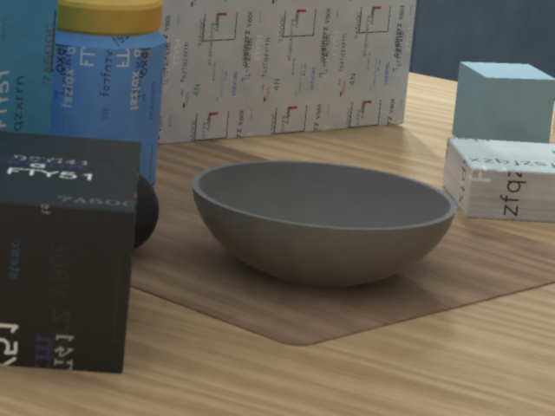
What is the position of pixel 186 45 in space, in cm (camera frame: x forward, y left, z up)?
(123.5, 5.0, 8.9)

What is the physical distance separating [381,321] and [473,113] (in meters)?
0.37

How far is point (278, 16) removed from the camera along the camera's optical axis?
4.168ft

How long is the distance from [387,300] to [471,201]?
0.552ft

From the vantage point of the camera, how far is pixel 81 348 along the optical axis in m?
0.86

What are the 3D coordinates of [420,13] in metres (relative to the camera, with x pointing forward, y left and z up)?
(2.699, -0.172, 0.234)

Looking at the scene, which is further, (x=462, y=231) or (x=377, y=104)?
(x=377, y=104)

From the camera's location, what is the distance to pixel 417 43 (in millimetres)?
2710

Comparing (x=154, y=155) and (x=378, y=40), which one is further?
(x=378, y=40)

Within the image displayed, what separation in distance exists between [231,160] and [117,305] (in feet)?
1.21

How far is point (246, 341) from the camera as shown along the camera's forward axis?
3.022ft

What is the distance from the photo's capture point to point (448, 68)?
2.77 meters

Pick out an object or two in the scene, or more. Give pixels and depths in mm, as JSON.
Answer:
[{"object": "cube", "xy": [503, 102], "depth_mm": 1298}]

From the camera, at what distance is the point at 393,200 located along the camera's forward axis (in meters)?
1.06

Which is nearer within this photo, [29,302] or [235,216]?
[29,302]

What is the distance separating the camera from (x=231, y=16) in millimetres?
1250

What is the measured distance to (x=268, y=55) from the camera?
1273mm

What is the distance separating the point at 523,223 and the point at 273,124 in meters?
0.20
